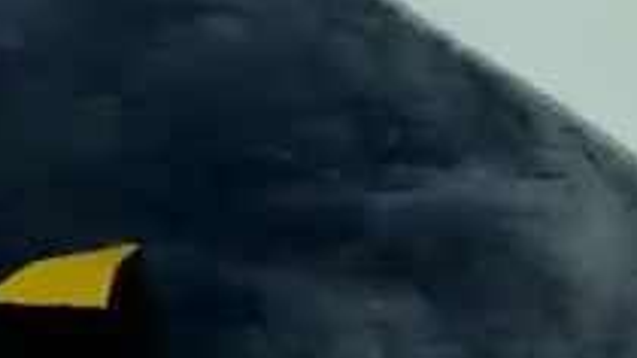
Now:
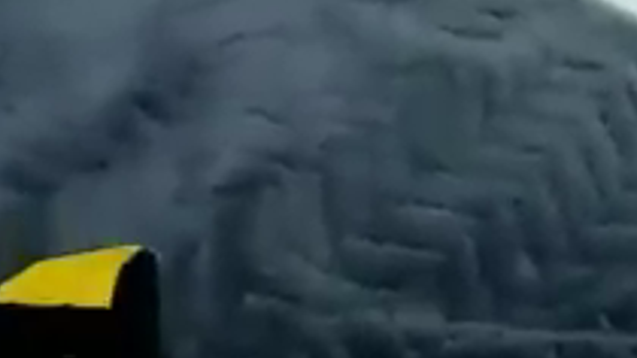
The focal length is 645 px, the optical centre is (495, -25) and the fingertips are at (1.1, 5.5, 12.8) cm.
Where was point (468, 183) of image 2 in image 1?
[128, 103]
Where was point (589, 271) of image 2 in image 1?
[228, 199]
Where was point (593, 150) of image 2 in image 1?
[244, 76]
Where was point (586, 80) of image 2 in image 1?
[247, 4]
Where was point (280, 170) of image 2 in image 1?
out of view
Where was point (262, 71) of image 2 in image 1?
out of view
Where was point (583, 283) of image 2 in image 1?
[221, 211]
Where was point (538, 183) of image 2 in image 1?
[191, 108]
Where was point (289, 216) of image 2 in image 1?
out of view
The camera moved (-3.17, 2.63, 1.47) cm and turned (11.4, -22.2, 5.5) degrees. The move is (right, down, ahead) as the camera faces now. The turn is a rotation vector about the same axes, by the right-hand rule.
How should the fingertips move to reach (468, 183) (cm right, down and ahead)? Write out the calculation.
In image 1: (128, 103)
Lens distortion: too large to triangulate
Estimated depth ≈ 18.8 cm
Right of the camera ≈ -0.8 cm
Down from the camera ≈ 6.3 cm
Offset = (right, down, depth) − fingertips = (-0.8, 6.3, 18.8) − (1.1, 5.5, 12.8) = (-1.9, 0.8, 6.0) cm
Between the fingers? no
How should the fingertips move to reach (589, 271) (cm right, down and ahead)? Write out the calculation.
In image 1: (228, 199)
Lens distortion: too large to triangulate
Estimated depth ≈ 16.8 cm
Right of the camera ≈ 2.7 cm
Down from the camera ≈ 8.4 cm
Offset = (right, down, depth) − fingertips = (2.7, 8.4, 16.8) − (1.1, 5.5, 12.8) = (1.6, 2.9, 4.0) cm
Between the fingers? no
